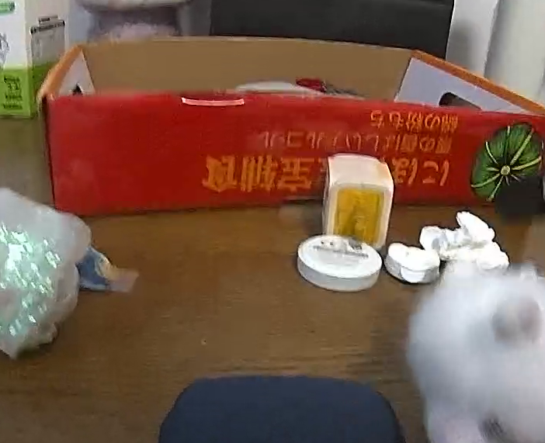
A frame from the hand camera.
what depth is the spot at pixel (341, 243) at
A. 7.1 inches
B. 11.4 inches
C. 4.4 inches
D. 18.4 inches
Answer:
B
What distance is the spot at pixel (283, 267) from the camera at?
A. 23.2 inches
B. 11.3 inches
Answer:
B
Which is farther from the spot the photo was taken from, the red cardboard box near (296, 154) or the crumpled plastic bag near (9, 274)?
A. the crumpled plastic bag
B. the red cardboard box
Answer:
B
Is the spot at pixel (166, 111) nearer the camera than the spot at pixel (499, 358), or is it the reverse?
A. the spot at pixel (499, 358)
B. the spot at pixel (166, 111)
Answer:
A
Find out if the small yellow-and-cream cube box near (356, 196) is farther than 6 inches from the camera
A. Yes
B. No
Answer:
A
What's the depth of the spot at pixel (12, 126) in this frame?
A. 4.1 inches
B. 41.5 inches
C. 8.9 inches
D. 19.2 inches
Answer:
D
